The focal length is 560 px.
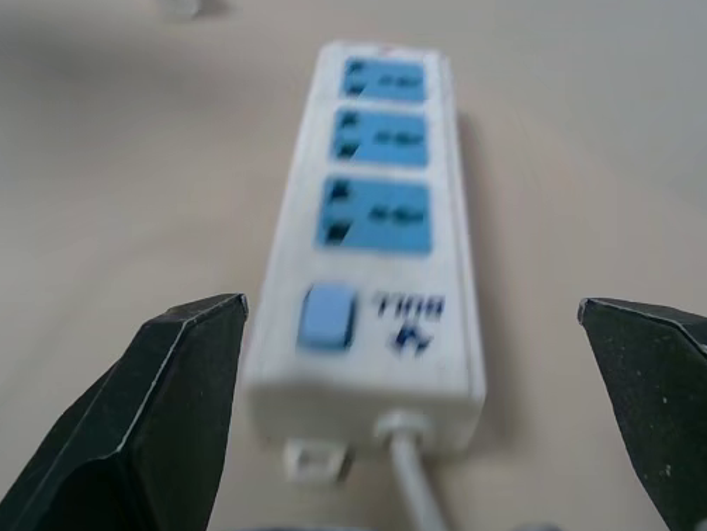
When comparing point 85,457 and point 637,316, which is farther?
point 637,316

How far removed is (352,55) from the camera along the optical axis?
0.241m

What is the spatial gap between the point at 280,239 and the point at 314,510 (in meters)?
0.074

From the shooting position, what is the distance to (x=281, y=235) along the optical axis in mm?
163

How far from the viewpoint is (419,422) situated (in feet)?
0.457

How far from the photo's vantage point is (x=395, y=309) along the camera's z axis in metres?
0.147

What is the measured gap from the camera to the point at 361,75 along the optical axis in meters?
0.230

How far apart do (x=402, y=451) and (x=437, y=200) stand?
3.15 inches

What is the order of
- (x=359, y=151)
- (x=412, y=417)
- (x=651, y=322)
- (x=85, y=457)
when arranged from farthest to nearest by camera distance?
(x=359, y=151) → (x=412, y=417) → (x=651, y=322) → (x=85, y=457)

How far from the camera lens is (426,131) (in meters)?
0.206

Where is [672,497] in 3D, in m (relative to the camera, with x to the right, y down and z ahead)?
(0.045, 0.033, 0.076)

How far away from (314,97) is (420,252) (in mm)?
89

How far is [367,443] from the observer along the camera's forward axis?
148mm

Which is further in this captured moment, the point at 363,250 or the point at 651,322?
the point at 363,250

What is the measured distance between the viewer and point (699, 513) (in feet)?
0.232

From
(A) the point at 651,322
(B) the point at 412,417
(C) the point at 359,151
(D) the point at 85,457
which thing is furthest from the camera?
(C) the point at 359,151

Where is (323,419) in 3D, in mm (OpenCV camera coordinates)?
(-7, 39, 141)

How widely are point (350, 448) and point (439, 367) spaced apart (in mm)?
35

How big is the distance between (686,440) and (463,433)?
7.5cm

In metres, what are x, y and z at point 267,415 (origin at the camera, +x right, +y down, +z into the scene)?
(-0.021, 0.038, 0.140)

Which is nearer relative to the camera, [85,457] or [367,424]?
[85,457]

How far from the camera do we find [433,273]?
157 millimetres

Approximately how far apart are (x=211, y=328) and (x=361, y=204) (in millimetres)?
97
